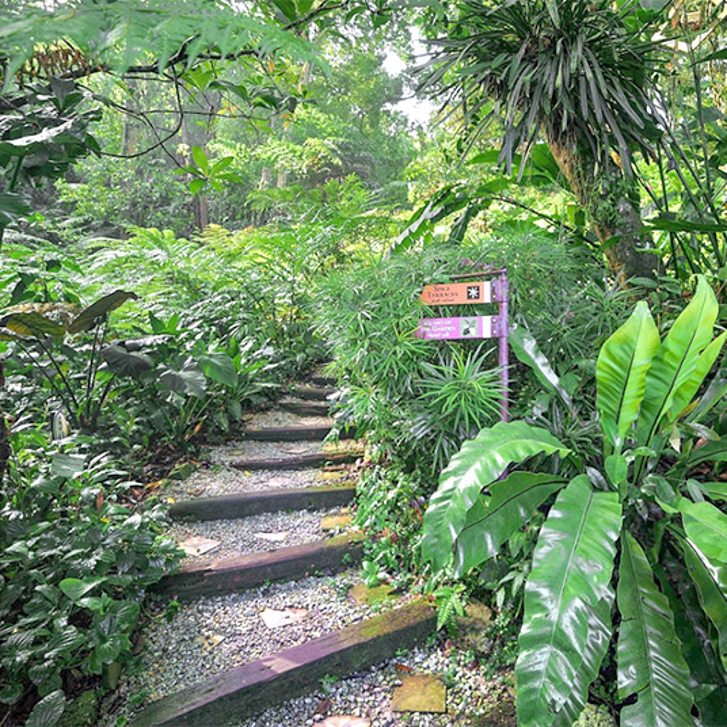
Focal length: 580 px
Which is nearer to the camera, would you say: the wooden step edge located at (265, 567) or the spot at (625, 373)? spot at (625, 373)
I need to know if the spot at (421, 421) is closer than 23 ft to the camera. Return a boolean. true
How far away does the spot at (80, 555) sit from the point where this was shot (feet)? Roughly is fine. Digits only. 8
